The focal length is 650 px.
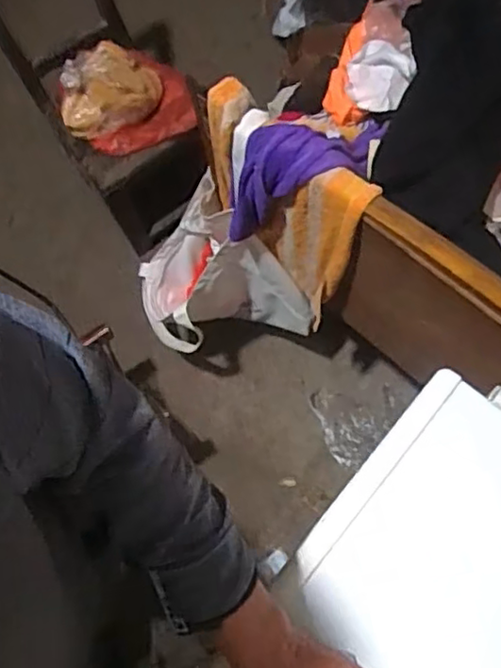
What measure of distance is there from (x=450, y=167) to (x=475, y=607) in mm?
630

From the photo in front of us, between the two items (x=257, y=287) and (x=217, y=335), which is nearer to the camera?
(x=257, y=287)

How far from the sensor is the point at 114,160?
4.575 ft

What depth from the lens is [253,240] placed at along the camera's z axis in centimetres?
110.1

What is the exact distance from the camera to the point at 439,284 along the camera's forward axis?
850 mm

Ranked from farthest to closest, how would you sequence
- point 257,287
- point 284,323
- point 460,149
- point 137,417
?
point 284,323, point 257,287, point 460,149, point 137,417

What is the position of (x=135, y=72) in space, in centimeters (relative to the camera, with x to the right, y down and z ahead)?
(-23.9, -54.9, 137.7)

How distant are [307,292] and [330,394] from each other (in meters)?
0.41

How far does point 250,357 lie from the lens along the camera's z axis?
1.60m

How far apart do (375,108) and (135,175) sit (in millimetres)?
563

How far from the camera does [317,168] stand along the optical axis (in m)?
0.86

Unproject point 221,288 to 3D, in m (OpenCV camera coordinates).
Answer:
(-0.056, -0.091, 1.282)

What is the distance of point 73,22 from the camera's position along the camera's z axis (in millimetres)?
1396

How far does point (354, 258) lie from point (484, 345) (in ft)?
0.72

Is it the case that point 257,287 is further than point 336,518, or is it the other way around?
point 257,287

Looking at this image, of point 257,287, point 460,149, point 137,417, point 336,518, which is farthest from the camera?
point 257,287

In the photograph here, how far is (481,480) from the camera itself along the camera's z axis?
0.66 m

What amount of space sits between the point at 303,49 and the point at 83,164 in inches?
26.40

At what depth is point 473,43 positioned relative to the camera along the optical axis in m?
0.99

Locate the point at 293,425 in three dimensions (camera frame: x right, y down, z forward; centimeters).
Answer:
(10.3, 21.4, 150.8)

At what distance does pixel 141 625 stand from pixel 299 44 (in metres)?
1.42

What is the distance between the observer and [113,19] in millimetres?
1410
